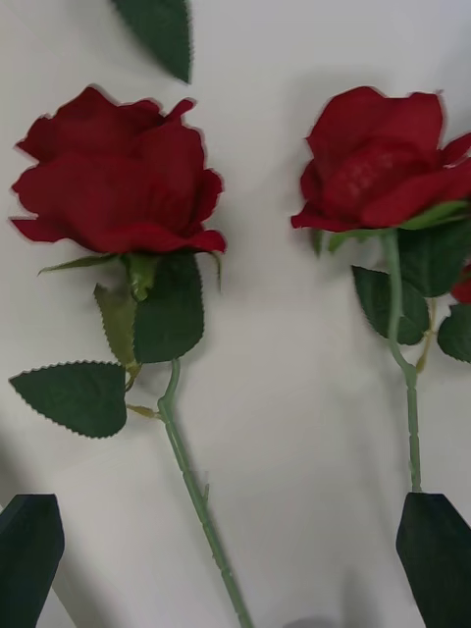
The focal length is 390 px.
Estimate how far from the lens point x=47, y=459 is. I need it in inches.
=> Approximately 8.0 inches
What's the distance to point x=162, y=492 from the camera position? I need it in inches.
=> Approximately 8.6 inches
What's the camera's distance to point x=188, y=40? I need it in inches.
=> Approximately 8.1 inches
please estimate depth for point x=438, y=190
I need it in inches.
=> Approximately 7.0 inches
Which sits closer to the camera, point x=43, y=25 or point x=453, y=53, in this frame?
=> Point x=43, y=25
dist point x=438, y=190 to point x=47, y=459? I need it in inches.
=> Approximately 9.4 inches
